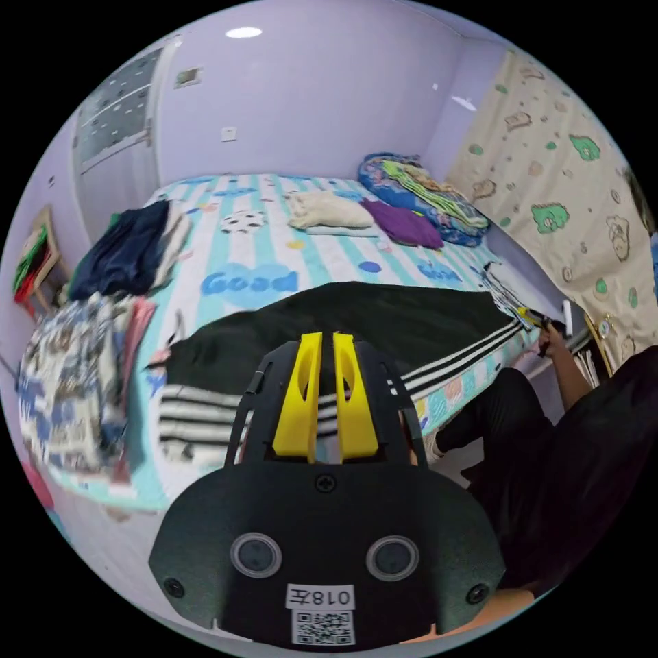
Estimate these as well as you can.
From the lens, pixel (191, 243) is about 55 centimetres away.
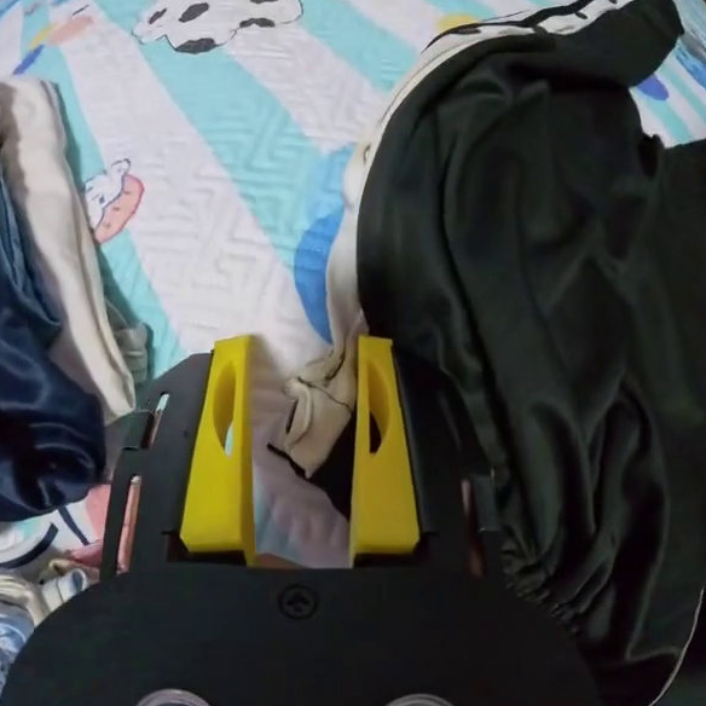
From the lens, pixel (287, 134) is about 23 centimetres away.
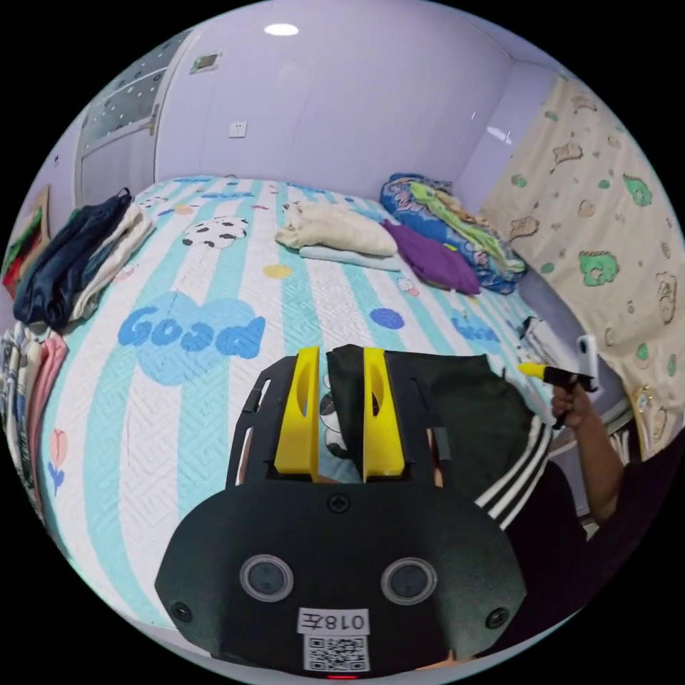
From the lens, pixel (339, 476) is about 23 centimetres away.
